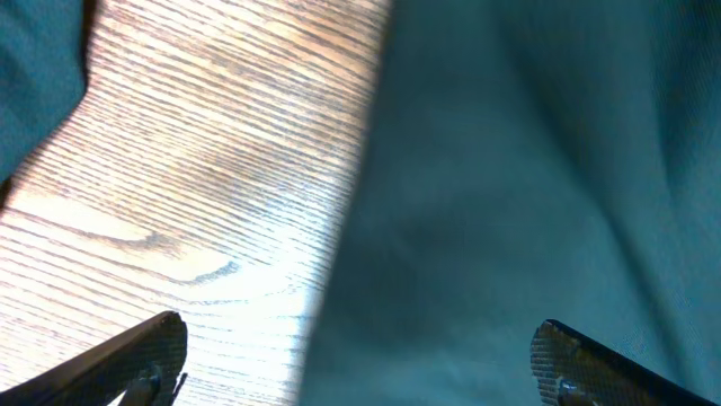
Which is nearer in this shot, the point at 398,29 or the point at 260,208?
the point at 398,29

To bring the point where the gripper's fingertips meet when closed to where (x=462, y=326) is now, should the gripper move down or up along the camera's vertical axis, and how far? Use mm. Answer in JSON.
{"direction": "down", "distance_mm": 25}

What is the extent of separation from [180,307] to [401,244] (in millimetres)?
116

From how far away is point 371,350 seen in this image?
7.17 inches

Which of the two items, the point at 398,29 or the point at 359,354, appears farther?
the point at 359,354

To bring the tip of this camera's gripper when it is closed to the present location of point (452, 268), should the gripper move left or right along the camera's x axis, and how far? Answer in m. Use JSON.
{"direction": "right", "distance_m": 0.041}

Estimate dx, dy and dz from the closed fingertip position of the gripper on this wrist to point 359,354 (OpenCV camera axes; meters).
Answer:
(0.000, 0.042, 0.088)

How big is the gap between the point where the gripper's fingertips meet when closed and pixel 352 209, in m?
0.071

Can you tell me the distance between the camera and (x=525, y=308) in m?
0.168

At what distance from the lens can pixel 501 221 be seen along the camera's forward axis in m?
0.155

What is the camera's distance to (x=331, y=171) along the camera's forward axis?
15.4 centimetres

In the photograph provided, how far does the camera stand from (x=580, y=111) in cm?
13.8

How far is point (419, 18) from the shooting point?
0.432ft

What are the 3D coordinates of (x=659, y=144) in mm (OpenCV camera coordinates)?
(114, -23, 139)

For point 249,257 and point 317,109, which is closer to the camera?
point 317,109

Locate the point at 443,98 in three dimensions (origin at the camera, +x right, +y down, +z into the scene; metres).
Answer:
(0.031, -0.040, 0.140)

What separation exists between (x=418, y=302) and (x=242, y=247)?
86 mm

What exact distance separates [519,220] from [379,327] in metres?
0.082

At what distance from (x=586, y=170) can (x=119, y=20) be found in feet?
0.635

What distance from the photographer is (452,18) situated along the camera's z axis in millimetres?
131

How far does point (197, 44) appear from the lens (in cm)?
14.2

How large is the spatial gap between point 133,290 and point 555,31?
8.63 inches

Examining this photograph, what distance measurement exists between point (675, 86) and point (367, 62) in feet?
0.370

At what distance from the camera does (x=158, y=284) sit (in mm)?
181

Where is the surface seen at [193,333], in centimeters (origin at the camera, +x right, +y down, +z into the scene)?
(-8.7, 6.7, 18.9)
